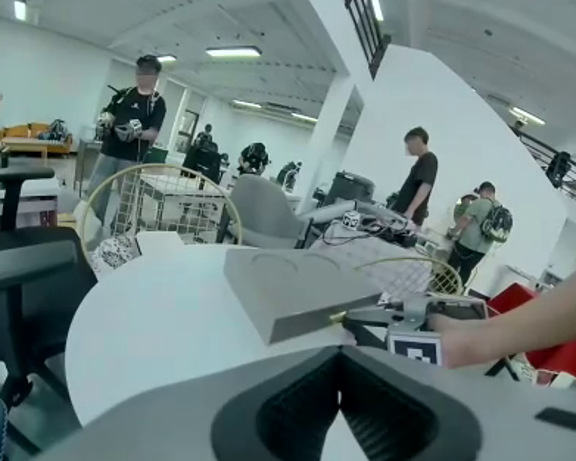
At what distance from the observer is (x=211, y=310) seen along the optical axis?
0.31m

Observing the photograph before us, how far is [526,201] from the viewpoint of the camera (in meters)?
2.23

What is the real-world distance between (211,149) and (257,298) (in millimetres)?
3493

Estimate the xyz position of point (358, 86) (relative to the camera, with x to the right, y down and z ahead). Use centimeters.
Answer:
(98.9, -224.3, 297.2)

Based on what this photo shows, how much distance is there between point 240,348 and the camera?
25.9cm

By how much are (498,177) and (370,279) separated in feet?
10.52

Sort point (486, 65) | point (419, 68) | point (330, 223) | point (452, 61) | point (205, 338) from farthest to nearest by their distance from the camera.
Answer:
point (452, 61), point (486, 65), point (419, 68), point (330, 223), point (205, 338)

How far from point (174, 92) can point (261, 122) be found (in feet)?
7.94

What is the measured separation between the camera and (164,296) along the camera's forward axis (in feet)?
1.02

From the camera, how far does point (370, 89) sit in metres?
3.34

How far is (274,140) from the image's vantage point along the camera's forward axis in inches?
232.11

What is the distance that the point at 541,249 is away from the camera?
6.979ft

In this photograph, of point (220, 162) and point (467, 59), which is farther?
point (467, 59)

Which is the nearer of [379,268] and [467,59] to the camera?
[379,268]

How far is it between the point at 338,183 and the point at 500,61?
6.03 m

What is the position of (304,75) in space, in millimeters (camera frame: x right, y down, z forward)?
(182, -2779, 3587)

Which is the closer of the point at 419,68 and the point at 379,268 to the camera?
the point at 379,268

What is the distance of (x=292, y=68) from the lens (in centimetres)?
364.5

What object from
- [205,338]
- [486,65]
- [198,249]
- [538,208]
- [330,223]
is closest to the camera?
[205,338]

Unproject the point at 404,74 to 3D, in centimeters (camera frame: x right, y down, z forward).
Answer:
(185.3, -274.2, 303.7)

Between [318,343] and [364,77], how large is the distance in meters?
3.90

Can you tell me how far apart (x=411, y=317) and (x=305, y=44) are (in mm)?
3719

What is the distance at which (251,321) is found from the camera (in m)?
0.30
